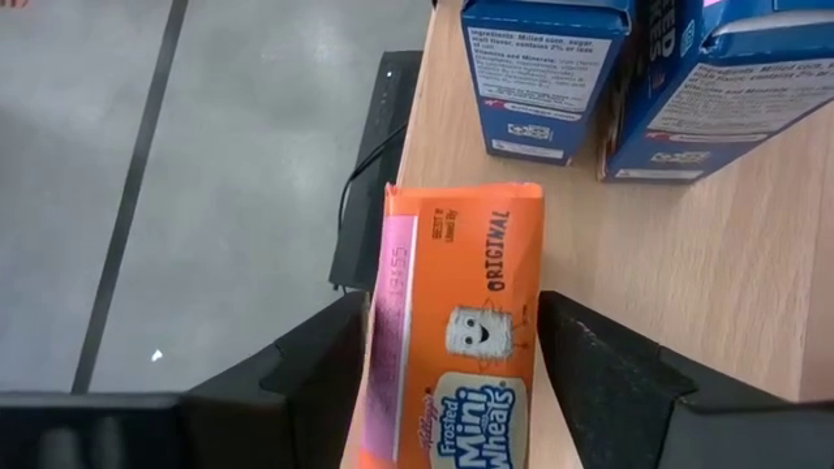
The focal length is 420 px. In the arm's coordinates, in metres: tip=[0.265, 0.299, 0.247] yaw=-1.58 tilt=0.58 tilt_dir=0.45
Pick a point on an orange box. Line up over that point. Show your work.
Orange box: at (458, 325)
Going straight down, the gripper lands at: (458, 311)
Gap right in the picture ≈ 0.004 m
Gap up in the picture ≈ -0.002 m
Picture right, in the arm's axes = (cos(yaw), sin(yaw)) = (cos(-1.58), sin(-1.58)) = (-0.009, -1.000)
Picture up, in the arm's axes = (-sin(yaw), cos(yaw)) = (1.000, -0.009)
Move = gap right × picture right + gap up × picture up = 0.004 × (-0.009, -1.000) + (-0.002) × (1.000, -0.009) = (-0.002, -0.004) m
Goal = tip + move = (0.265, 0.299) + (-0.002, -0.004) = (0.263, 0.295) m
Length of the move = √((-0.002)² + (-0.004)²) = 0.004 m
Lined up already (within 0.02 m)? 0.004 < 0.02, so yes
